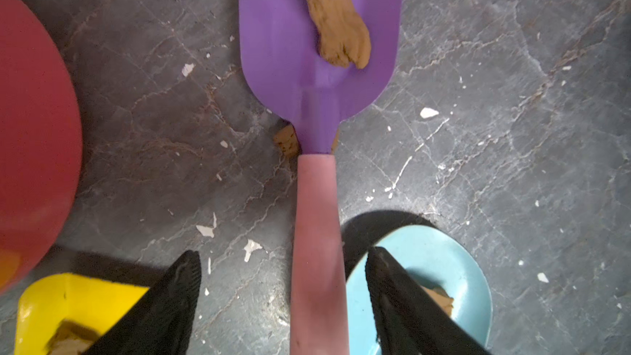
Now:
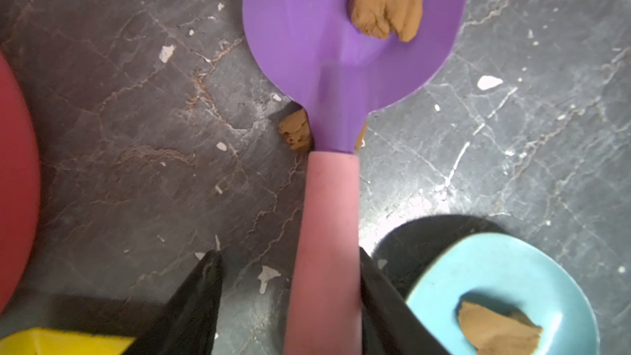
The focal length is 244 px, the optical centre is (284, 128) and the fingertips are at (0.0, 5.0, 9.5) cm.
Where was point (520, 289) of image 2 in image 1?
[441, 270]
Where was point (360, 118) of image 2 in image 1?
[333, 129]
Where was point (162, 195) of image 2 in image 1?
[175, 178]
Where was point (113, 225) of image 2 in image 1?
[133, 199]
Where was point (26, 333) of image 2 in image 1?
[59, 276]
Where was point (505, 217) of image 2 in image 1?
[436, 216]
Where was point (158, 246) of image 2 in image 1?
[168, 218]
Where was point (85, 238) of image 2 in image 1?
[110, 207]
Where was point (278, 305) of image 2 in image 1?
[258, 271]
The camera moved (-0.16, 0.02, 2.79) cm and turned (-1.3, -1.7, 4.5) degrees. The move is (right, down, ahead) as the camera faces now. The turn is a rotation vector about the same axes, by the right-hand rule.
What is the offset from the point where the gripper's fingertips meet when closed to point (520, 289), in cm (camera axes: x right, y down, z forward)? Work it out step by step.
Same point in image 1: (441, 270)
Lens distortion: small
Corrected for the turn = (441, 270) rotated by (1.3, 1.7, -4.5) degrees = (460, 252)
Parallax in x = 460 − 520 = -60 px
Pixels from centre = 460 − 284 = 176 px
Depth = (focal length × move right − pixels from centre × move ahead) ÷ parallax = (244 × (-0.16) − 176 × 2.79) ÷ (-60) = (-39.04 − 491.04) ÷ (-60) = -530.08 ÷ (-60) = 8.8 cm
Right of the camera ≈ 8.6 cm
Down from the camera ≈ 5.5 cm
Offset = (right, down, depth) − fingertips = (8.6, 5.5, 8.8) − (0.0, 5.0, 9.5) = (8.6, 0.5, -0.7) cm
Would the fingertips close on that exact spot? no
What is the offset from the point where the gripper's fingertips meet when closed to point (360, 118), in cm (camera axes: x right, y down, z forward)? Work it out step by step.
Same point in image 1: (333, 129)
Lens distortion: small
Corrected for the turn = (333, 129) rotated by (1.3, 1.7, -4.5) degrees = (340, 119)
Parallax in x = 340 − 360 = -20 px
Pixels from centre = 340 − 284 = 56 px
Depth = (focal length × move right − pixels from centre × move ahead) ÷ parallax = (244 × (-0.16) − 56 × 2.79) ÷ (-20) = (-39.04 − 156.24) ÷ (-20) = -195.28 ÷ (-20) = 9.8 cm
Right of the camera = (x − centre x) × depth ÷ focal length = (360 − 284) × 9.8 ÷ 244 = 3.1 cm
Down from the camera = (y − centre y) × depth ÷ focal length = (118 − 128) × 9.8 ÷ 244 = -0.4 cm
Offset = (right, down, depth) − fingertips = (3.1, -0.4, 9.8) − (0.0, 5.0, 9.5) = (3.1, -5.4, 0.3) cm
Would the fingertips close on that exact spot? no
